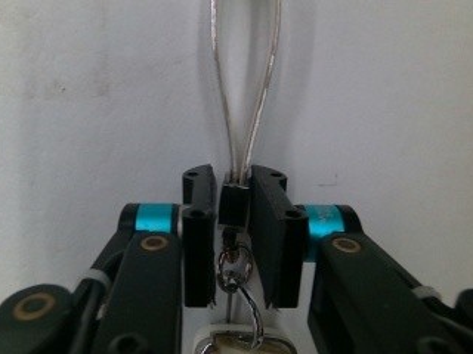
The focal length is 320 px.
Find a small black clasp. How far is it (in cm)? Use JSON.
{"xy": [232, 207], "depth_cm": 9.2}
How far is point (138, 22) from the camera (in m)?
0.11
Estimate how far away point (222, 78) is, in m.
0.11
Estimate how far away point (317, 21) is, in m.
0.11
